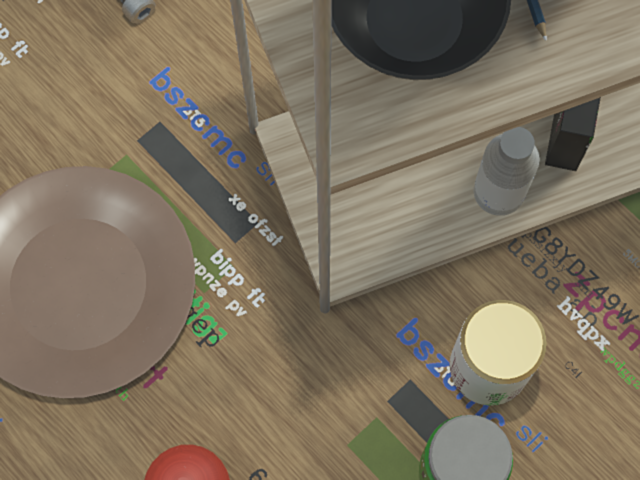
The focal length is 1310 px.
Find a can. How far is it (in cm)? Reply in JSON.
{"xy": [497, 352], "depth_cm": 111.6}
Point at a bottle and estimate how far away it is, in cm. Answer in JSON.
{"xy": [506, 172], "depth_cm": 115.9}
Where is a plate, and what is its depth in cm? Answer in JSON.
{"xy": [88, 281], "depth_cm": 124.7}
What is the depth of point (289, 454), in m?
1.20
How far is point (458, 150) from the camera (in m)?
1.27
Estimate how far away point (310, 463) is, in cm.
119.8
